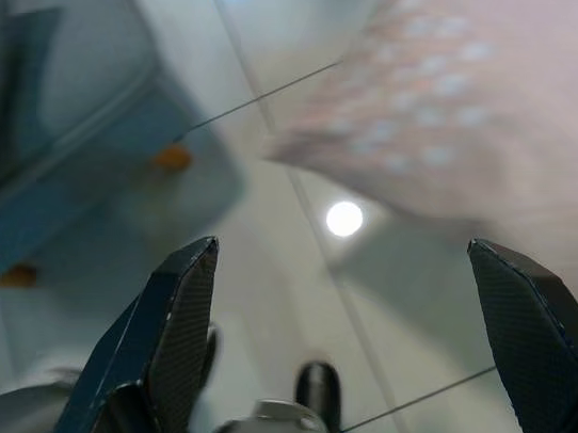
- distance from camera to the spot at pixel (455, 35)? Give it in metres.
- I'd estimate 0.249 m.
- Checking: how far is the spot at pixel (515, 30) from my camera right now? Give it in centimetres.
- About 23.1 cm from the camera.
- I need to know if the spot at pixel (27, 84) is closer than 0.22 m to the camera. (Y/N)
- N
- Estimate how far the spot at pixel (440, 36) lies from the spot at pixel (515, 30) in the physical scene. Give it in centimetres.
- About 4.2 cm apart.
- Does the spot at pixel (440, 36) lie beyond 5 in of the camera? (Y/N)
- Y
